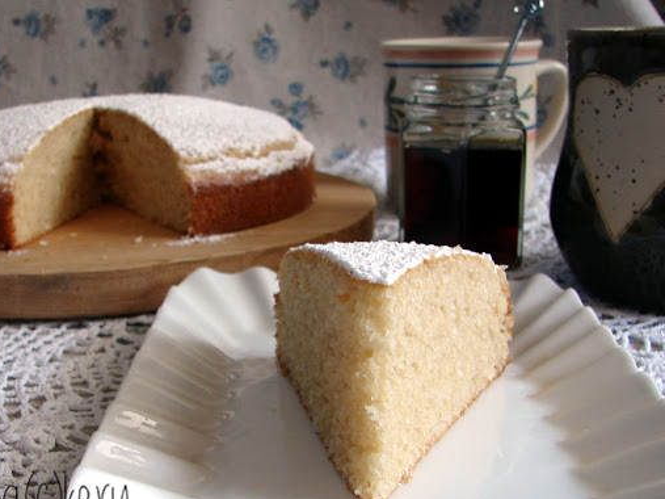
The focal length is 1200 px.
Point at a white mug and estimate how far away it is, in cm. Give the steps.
Location: (472, 65)
Opposite edges: (386, 84), (567, 92)
Size in the image = √((567 − 386)² + (92 − 84)²) = 181 px
Physical size ≈ 10.0 cm
Depth = focal length × physical size ÷ size in the image = 1200 × 10.0 ÷ 181 = 66.3 cm
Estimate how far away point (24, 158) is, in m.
0.63
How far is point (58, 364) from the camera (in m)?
0.52
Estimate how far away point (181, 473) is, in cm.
42.8
